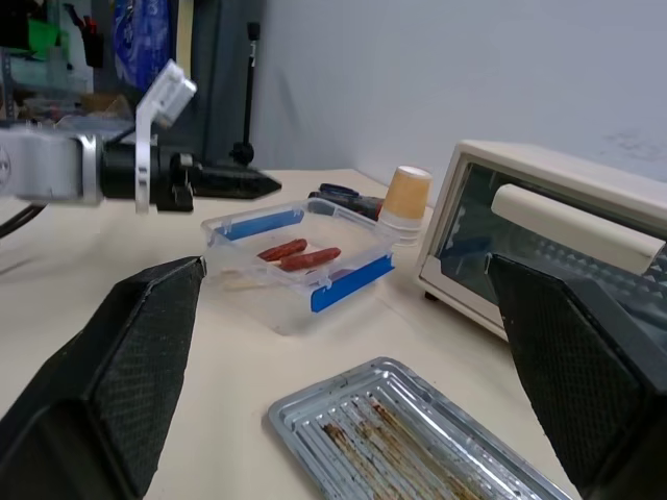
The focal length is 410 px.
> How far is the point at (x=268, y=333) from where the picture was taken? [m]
Approximately 0.37 metres
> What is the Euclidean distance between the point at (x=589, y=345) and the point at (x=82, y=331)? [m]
Approximately 0.08 metres
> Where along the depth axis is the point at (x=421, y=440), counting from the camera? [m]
Approximately 0.29 metres
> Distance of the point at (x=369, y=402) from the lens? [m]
Approximately 0.31 metres
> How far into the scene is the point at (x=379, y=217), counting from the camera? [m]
Approximately 0.65 metres
